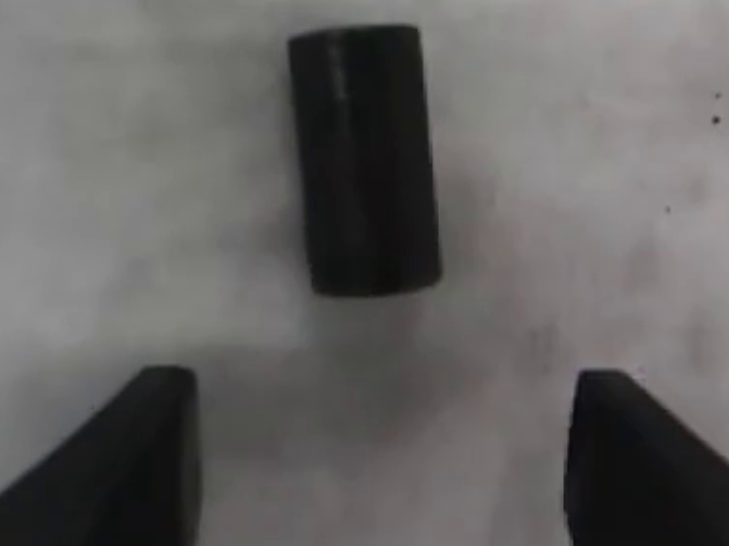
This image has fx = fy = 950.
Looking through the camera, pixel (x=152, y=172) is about 12.5 cm away.
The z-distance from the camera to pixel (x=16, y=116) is 11.9 cm.
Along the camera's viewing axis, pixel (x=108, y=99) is 12.2 cm out.
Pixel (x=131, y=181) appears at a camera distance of 12.4 cm.
